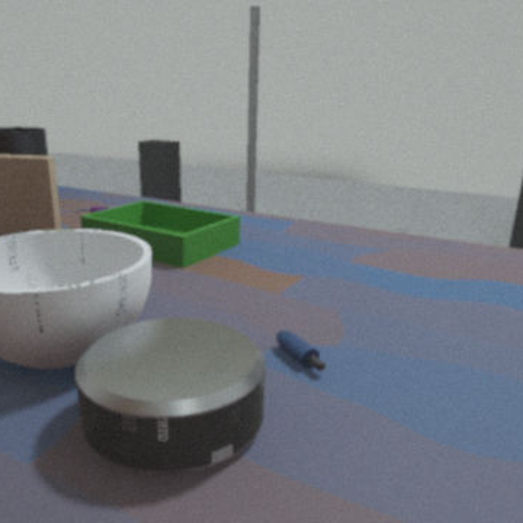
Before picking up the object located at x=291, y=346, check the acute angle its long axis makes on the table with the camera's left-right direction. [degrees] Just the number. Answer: 60
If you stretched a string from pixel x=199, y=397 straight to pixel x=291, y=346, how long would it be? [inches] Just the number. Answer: 4.2
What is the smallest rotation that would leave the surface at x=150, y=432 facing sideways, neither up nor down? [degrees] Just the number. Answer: 0
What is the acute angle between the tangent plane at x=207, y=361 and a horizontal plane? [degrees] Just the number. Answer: 0
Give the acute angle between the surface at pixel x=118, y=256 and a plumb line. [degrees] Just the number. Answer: 7
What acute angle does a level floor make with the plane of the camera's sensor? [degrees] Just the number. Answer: 72
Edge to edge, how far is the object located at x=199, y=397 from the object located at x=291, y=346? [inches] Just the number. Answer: 1.5
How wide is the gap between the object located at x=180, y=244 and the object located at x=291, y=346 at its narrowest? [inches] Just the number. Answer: 6.2
